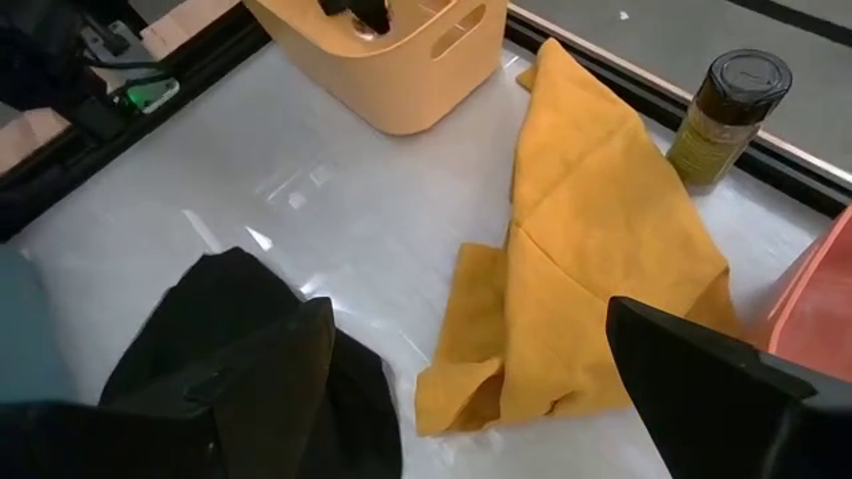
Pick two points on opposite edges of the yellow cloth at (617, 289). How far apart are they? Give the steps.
True size ≈ 15.1 cm
Edges: (504, 244), (727, 333)
Size in pixels = √((727 - 504)² + (333 - 244)²) = 240 px
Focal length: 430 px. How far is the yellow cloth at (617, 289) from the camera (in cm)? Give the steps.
Depth = focal length × true size / size in pixels = 430 × 15.1 / 240 = 27.1 cm
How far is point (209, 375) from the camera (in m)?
0.07
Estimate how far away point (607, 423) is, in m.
0.29
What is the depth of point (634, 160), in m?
0.32
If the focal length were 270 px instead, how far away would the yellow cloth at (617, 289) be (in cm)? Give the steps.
Depth = focal length × true size / size in pixels = 270 × 15.1 / 240 = 17.0 cm
